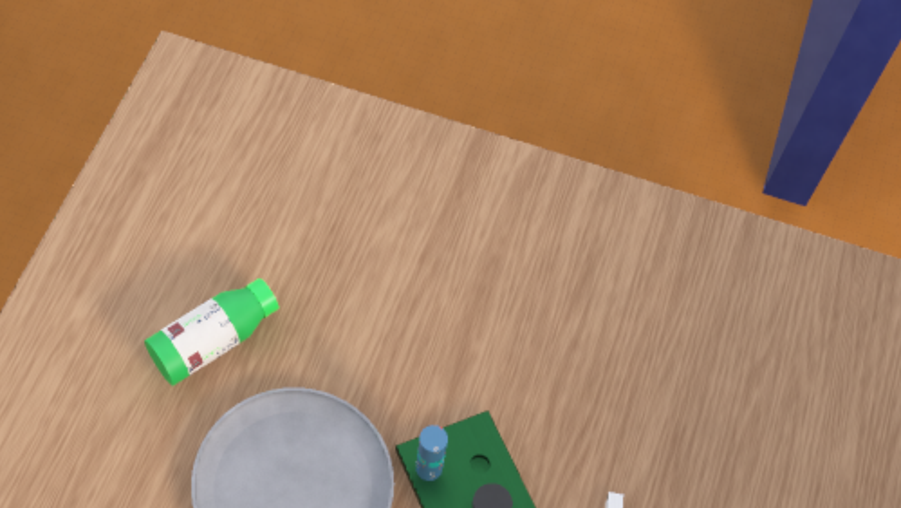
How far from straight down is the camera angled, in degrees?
29

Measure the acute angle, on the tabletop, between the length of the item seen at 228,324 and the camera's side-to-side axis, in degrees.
38

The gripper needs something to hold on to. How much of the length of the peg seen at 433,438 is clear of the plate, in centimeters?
6

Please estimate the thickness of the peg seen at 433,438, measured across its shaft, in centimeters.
2

